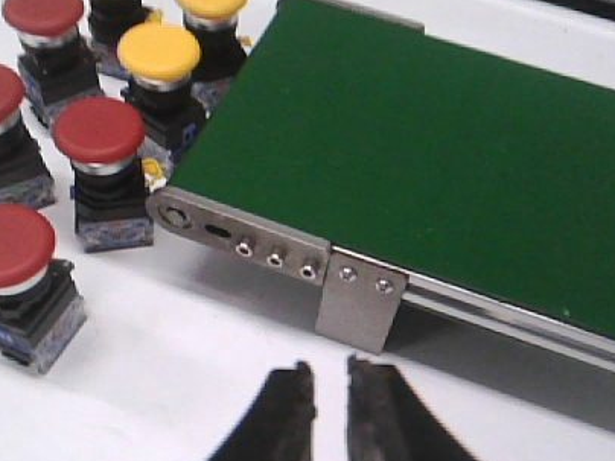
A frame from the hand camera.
[INFO] Distance (the surface at (614, 449), the red button near (0, 247)) (inches): 10.9
[INFO] Distance (the surface at (38, 406), the surface at (497, 425)) (inches): 8.0
[INFO] Distance (the surface at (536, 200), the surface at (498, 216)) (inches): 0.9
